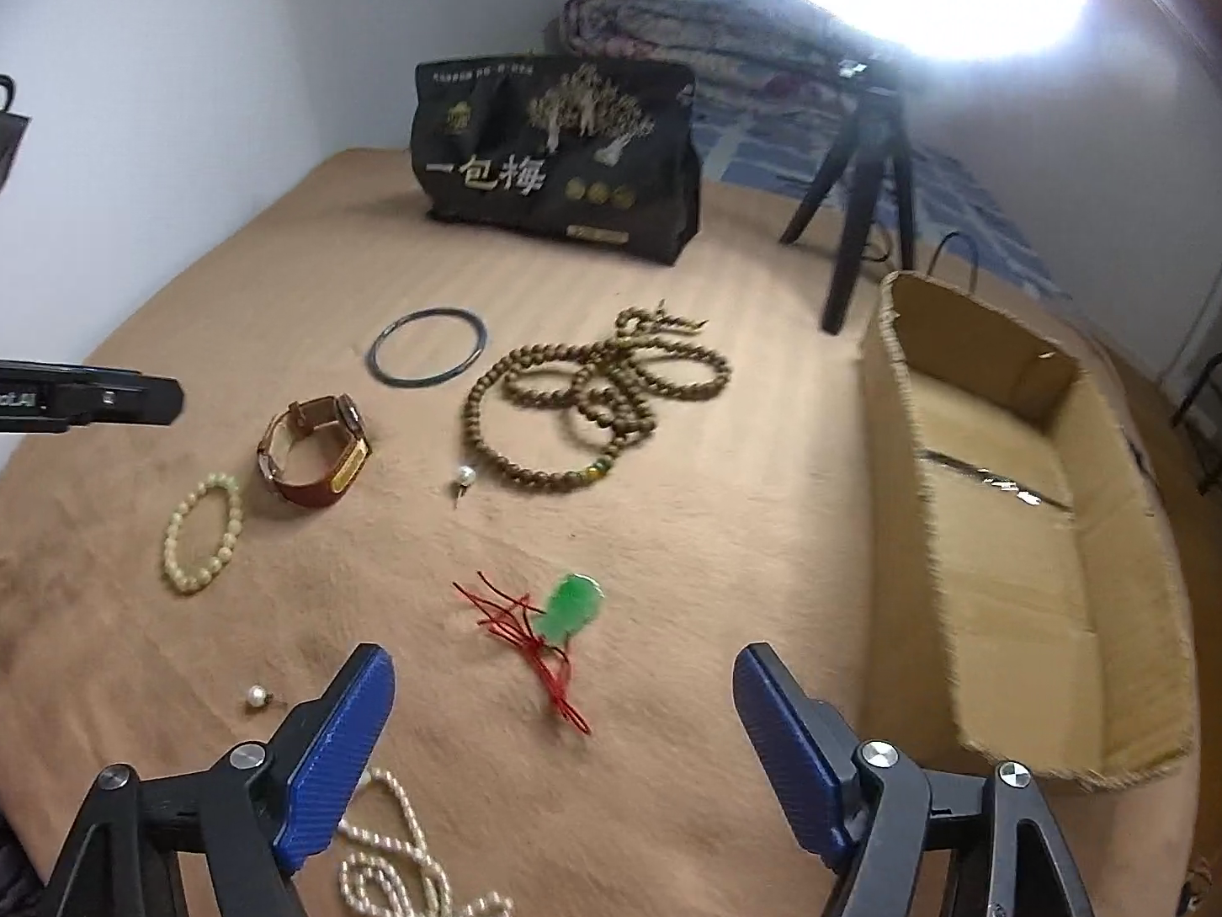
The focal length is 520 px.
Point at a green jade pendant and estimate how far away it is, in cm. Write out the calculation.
Position in the image: (576, 599)
Edge pixels: (540, 635), (595, 581)
Size in the image = sqrt((595 - 540)^2 + (635 - 581)^2) = 77 px
True size ≈ 3.0 cm
Distance from the camera = focal length * true size / size in the image = 520 * 3.0 / 77 = 20.3 cm
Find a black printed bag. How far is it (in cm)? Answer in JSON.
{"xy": [549, 146], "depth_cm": 31.4}
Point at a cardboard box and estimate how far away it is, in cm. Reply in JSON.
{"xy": [979, 473], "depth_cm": 21.8}
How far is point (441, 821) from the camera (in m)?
0.15
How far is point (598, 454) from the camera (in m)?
0.23
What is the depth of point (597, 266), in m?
0.34
